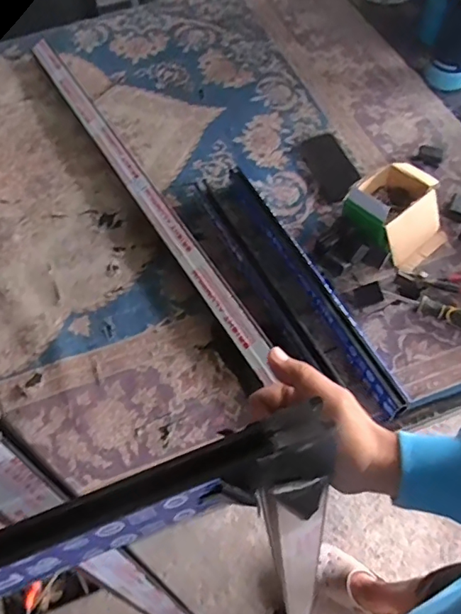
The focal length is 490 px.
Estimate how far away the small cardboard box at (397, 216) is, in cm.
83.6
